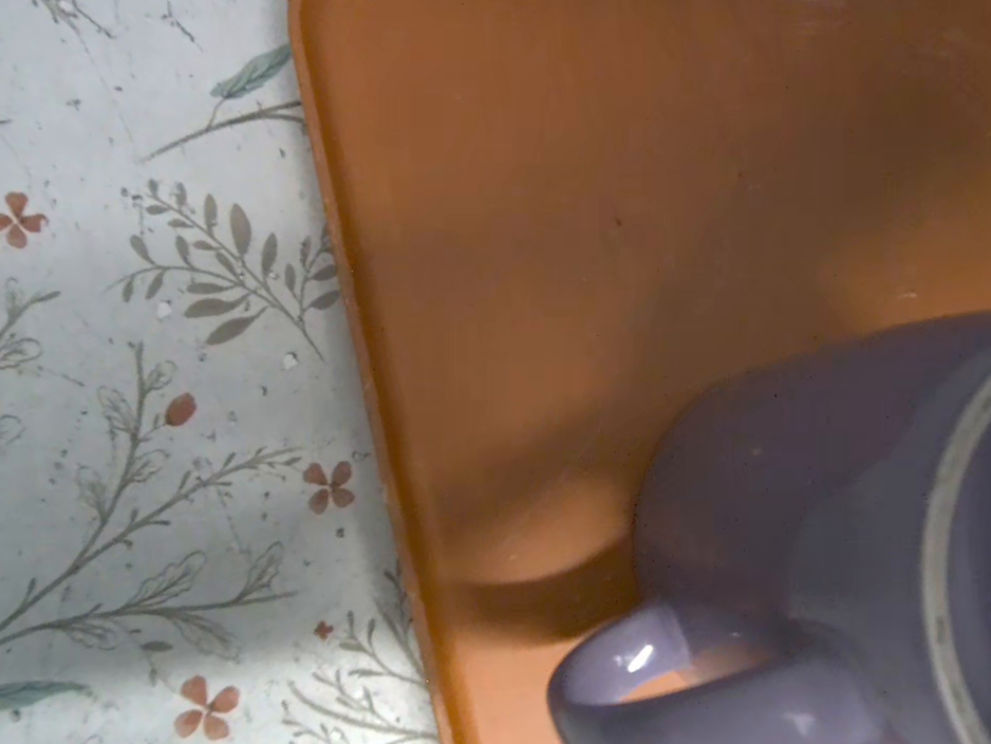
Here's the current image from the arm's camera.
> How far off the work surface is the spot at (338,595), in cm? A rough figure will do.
Its height is 0 centimeters.
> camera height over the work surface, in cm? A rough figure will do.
It's 18 centimeters up.
